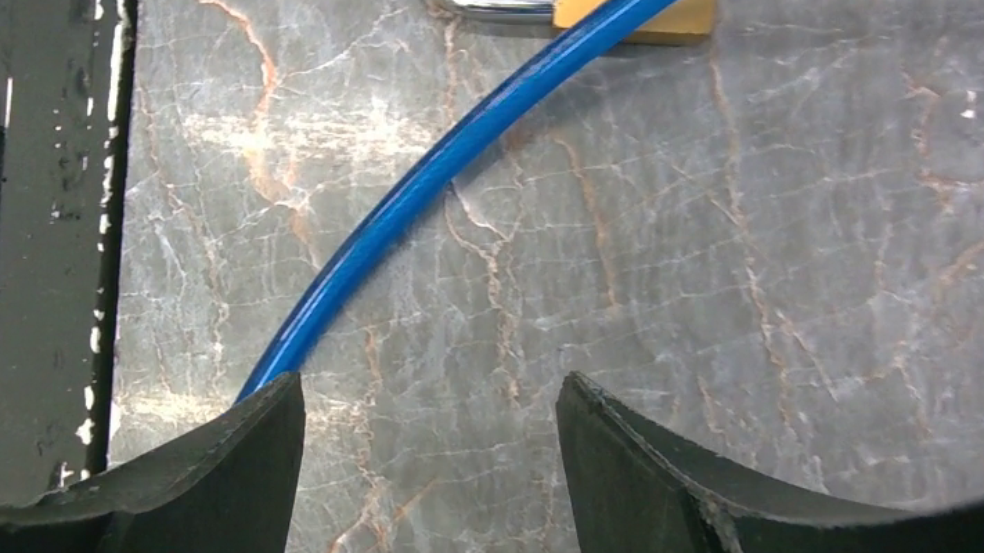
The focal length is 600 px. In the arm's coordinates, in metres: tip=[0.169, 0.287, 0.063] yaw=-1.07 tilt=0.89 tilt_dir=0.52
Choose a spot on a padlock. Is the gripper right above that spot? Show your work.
Padlock: at (682, 24)
Spot straight below the gripper: (436, 364)
Offset right in the picture ~ 0.079 m
Offset up in the picture ~ 0.109 m
Picture right, in the arm's axes = (cos(yaw), sin(yaw)) = (cos(-1.07), sin(-1.07)) = (0.480, -0.877)
Picture up, in the arm's axes = (-sin(yaw), cos(yaw)) = (0.877, 0.480)
Move = offset right * picture right + offset up * picture up = 0.079 * (0.480, -0.877) + 0.109 * (0.877, 0.480) = (0.134, -0.017) m
Goal = tip + move = (0.169, 0.287) + (0.134, -0.017) = (0.303, 0.270) m
Length of the move = sqrt(0.134**2 + (-0.017)**2) = 0.135 m
Lined up (within 0.02 m)? 0.135 >= 0.02, so no
